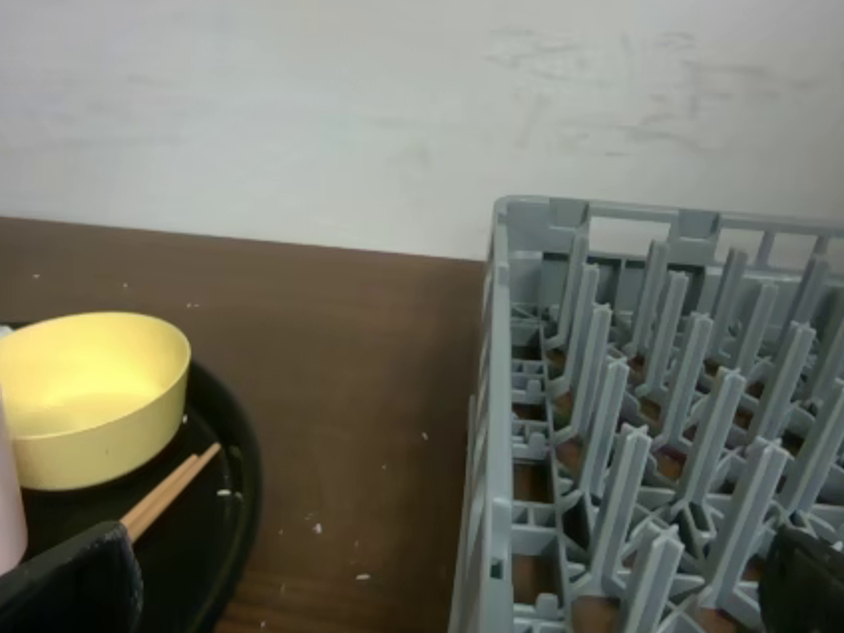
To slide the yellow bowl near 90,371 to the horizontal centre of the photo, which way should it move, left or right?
right
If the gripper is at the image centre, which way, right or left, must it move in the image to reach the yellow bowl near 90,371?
left
